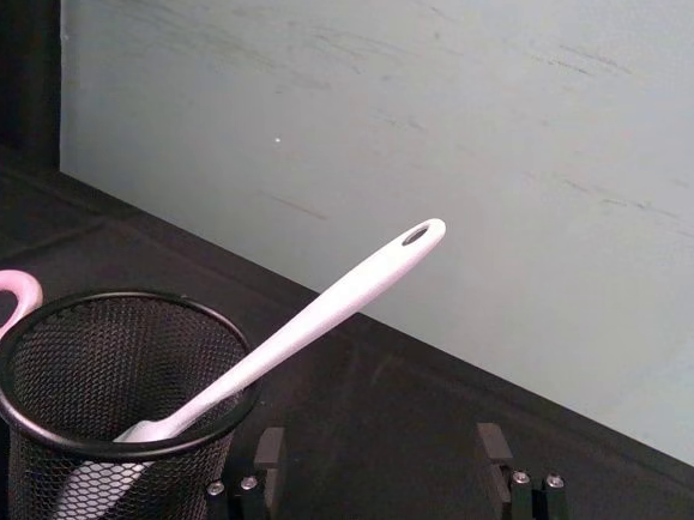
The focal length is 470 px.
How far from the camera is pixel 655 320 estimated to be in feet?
2.118

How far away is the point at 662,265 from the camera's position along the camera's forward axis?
61.8cm

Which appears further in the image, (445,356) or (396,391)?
(445,356)

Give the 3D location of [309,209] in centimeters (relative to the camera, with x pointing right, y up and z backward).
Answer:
(-5.9, 8.0, -74.9)

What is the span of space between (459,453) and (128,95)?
0.752 meters

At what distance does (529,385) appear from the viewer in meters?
0.741

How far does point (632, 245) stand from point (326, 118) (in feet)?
1.491

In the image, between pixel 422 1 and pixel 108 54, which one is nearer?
pixel 422 1

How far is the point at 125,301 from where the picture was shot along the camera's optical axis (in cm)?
19.8

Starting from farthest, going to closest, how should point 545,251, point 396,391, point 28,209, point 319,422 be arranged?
point 545,251 > point 28,209 > point 396,391 > point 319,422

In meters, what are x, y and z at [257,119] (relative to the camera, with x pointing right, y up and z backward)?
(-0.137, 0.216, -0.725)

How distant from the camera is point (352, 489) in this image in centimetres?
28.3

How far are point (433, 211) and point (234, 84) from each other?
1.170ft

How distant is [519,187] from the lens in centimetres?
64.1

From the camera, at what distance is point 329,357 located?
37.1 cm

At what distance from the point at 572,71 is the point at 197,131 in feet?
1.809

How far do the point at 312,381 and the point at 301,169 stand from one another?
45.1 centimetres

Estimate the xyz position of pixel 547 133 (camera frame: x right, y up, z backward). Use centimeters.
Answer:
(25.8, 16.3, -60.8)

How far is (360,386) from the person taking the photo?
1.165 ft

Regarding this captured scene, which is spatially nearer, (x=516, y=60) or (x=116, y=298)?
(x=116, y=298)

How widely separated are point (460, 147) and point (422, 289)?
0.223m

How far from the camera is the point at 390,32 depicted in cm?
62.6

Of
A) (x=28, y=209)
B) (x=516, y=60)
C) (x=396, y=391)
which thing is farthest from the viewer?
(x=516, y=60)
